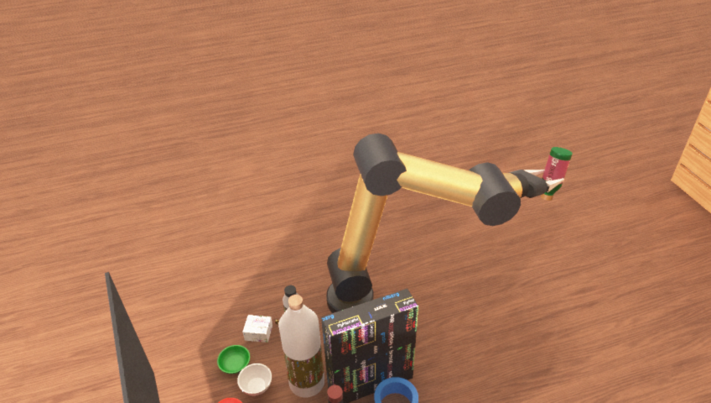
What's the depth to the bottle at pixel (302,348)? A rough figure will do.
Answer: Maybe 1.3 metres.
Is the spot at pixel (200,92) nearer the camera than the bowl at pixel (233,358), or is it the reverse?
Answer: The bowl at pixel (233,358), by the look of it.
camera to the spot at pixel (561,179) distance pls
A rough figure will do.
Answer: The depth is 1.5 metres.
